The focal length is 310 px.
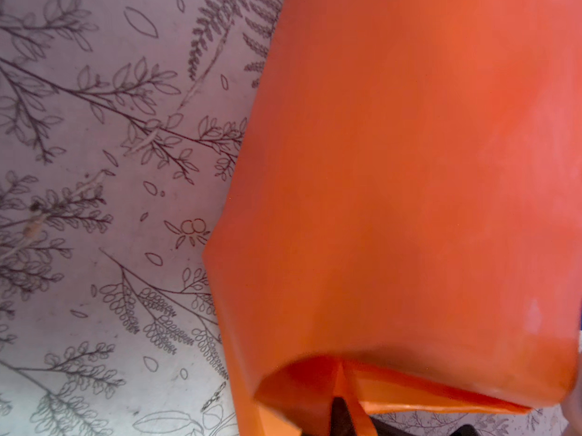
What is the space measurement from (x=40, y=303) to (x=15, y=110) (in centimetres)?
5.2

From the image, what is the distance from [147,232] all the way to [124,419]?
62mm

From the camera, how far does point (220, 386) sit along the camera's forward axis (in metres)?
0.131

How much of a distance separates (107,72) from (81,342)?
8.1 cm

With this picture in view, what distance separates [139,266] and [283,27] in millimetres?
94

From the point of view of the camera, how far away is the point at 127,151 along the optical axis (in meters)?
0.112

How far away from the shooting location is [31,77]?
0.331 feet

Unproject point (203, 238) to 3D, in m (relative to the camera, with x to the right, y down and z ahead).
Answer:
(-0.032, 0.008, 0.125)

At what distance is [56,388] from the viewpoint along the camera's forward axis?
0.108 meters

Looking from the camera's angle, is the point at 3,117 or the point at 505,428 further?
the point at 505,428

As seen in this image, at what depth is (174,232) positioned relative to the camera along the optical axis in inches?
4.72

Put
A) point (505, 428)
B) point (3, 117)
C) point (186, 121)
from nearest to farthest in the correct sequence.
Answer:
point (3, 117) → point (186, 121) → point (505, 428)

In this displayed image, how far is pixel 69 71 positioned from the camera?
0.104 metres

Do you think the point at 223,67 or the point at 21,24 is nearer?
the point at 21,24

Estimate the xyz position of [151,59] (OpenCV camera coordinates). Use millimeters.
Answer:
(-45, -49, 113)

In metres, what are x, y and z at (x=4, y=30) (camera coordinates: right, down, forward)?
(-0.075, -0.047, 0.098)

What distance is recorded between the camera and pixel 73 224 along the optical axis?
4.23 inches

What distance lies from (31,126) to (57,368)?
0.069m

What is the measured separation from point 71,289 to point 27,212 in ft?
0.080

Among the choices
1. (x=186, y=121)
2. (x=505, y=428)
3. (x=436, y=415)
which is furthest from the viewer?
(x=505, y=428)

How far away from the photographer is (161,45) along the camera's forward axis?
0.114 meters

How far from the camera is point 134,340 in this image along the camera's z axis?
4.59 inches

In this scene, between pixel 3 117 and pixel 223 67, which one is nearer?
pixel 3 117
